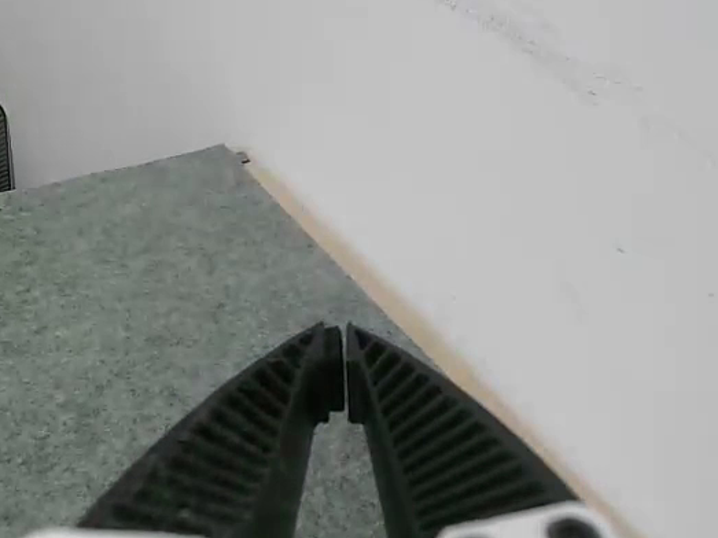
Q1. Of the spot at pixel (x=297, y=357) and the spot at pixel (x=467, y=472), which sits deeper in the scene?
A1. The spot at pixel (x=297, y=357).

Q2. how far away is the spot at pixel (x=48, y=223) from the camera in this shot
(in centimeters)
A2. 44.1 cm.

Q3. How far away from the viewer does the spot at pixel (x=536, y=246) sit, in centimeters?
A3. 38.9 cm.

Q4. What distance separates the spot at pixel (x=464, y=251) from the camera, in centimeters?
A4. 43.1 cm.

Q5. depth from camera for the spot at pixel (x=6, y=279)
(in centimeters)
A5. 40.3 cm.

